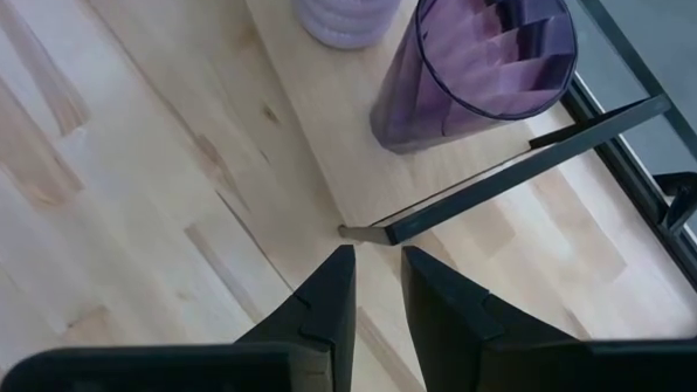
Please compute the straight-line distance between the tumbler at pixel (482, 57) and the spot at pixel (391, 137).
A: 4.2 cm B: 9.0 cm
B: 9.0 cm
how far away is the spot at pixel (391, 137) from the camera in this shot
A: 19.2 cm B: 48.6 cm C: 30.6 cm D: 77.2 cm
C: 30.6 cm
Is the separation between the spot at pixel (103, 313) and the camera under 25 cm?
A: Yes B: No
B: No
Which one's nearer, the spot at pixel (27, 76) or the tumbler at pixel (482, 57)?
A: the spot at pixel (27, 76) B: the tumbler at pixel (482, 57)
B: the tumbler at pixel (482, 57)
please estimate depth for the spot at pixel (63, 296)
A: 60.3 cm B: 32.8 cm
B: 32.8 cm
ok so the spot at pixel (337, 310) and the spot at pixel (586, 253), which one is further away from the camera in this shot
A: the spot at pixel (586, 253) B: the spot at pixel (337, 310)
A: the spot at pixel (586, 253)
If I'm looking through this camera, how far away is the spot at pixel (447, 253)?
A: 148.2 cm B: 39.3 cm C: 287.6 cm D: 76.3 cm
B: 39.3 cm
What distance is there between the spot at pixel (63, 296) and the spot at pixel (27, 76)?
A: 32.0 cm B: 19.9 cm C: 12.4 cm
B: 19.9 cm
